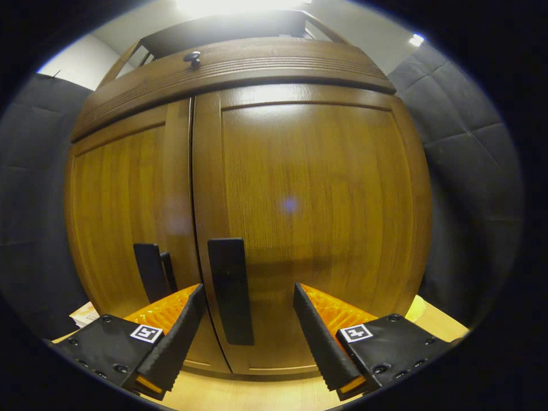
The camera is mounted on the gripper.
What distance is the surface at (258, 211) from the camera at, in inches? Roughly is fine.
About 7 in from the camera.
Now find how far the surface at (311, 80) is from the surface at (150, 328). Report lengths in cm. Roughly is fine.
28 cm
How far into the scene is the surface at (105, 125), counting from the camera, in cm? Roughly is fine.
About 16 cm.
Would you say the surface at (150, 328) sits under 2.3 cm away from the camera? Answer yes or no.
No
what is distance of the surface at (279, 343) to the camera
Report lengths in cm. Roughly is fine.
That's 17 cm.
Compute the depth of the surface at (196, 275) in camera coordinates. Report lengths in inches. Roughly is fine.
It's 7 in away.
